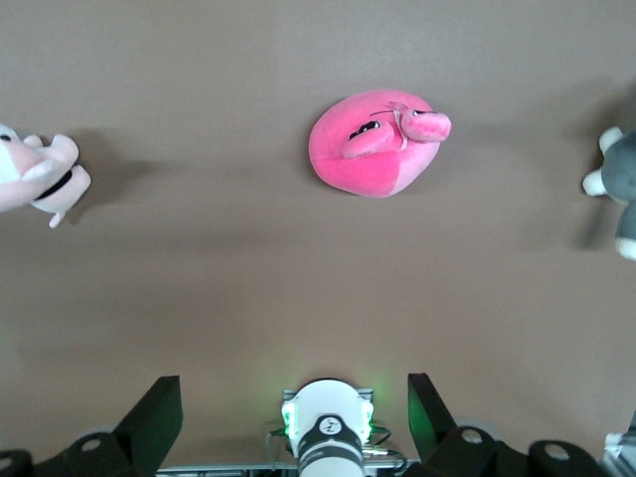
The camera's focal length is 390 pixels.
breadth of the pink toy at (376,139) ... 0.158 metres.
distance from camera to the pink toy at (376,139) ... 0.463 metres.
